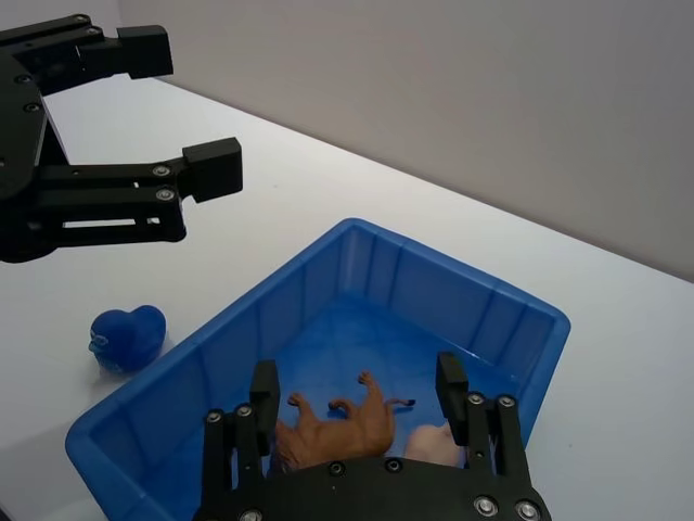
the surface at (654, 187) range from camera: 42.0 centimetres
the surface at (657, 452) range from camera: 29.0 centimetres
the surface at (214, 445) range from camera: 13.7 centimetres
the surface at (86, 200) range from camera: 12.0 centimetres
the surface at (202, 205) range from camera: 46.2 centimetres
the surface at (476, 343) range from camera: 32.5 centimetres
